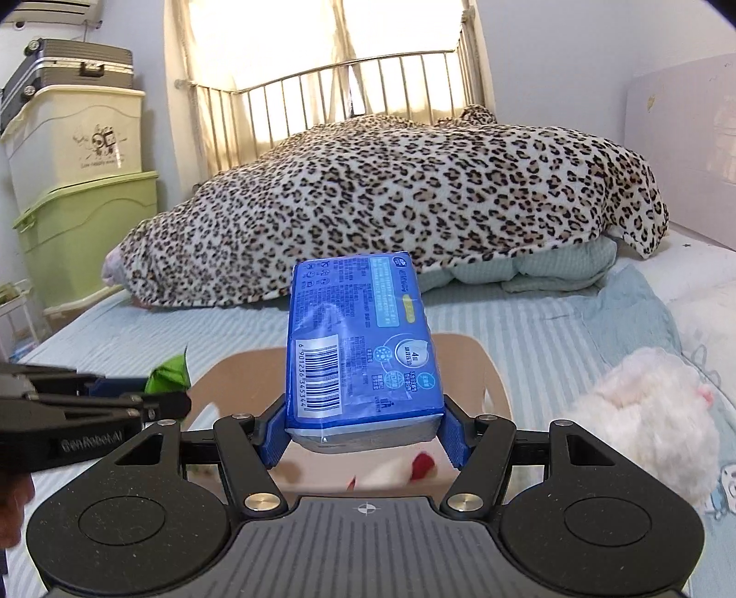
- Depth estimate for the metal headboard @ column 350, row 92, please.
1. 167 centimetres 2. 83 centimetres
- 1.
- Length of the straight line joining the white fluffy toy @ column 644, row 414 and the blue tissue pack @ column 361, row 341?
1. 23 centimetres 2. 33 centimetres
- 1.
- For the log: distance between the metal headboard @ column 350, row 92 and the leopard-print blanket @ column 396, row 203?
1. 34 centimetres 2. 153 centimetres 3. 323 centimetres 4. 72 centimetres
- 2.
